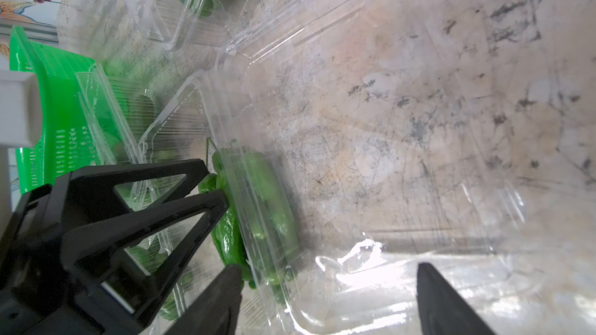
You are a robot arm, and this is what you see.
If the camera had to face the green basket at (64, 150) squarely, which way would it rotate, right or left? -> left
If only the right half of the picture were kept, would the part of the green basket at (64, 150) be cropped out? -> yes
